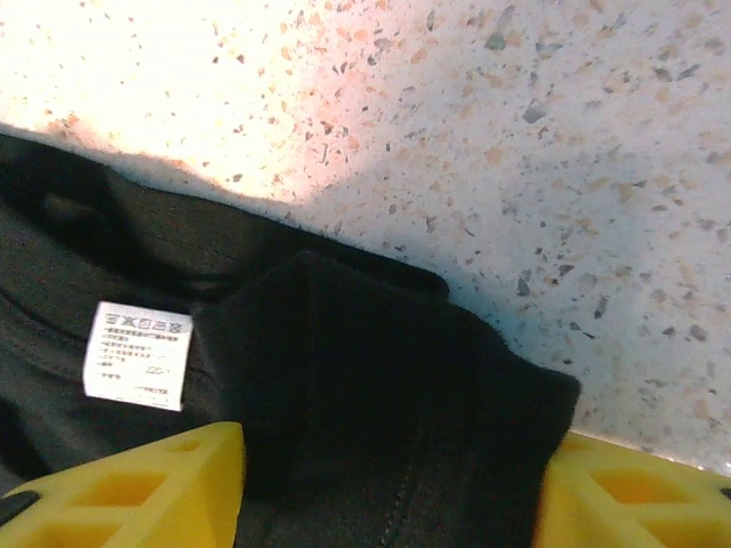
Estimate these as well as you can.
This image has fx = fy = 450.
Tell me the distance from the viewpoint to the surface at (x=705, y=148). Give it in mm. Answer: Approximately 82 mm.
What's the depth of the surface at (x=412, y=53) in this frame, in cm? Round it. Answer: The depth is 10 cm.
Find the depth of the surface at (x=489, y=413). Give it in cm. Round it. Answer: Looks like 8 cm.
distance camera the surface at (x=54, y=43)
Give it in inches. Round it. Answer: I'd estimate 6 in.
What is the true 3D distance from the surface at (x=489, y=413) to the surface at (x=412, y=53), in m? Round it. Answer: Approximately 0.08 m.
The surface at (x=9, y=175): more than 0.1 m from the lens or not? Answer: Yes
